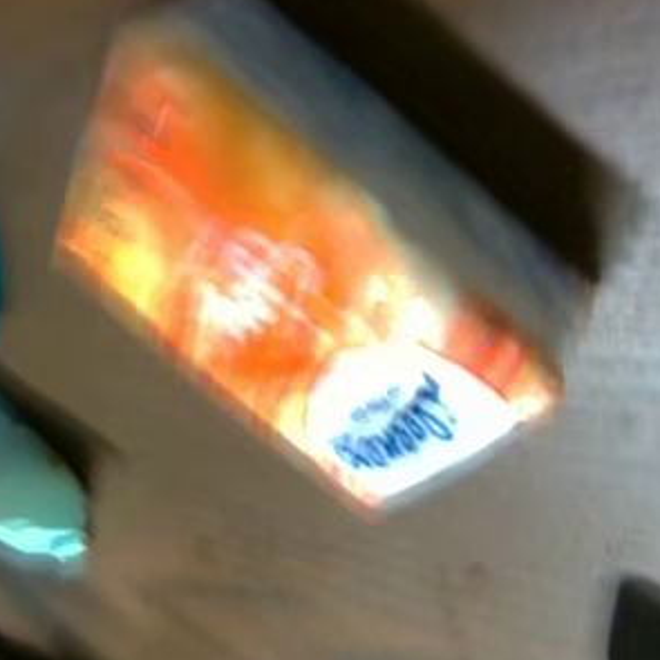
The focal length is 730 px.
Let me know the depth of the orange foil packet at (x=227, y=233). roughly 3.9in
